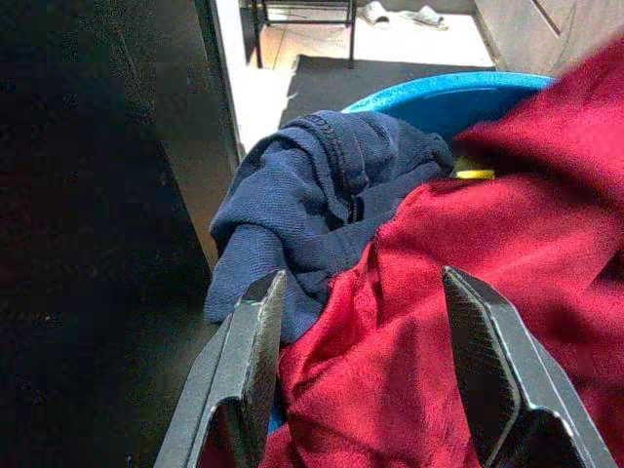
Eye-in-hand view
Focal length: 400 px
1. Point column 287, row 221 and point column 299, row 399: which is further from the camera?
Point column 287, row 221.
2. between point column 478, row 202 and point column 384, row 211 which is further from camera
Point column 384, row 211.
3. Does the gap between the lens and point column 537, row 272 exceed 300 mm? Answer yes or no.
No.
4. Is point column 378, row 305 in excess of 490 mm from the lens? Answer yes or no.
No.
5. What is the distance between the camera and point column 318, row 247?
Roughly 200 mm.
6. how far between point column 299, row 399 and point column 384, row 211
Roughly 131 mm.
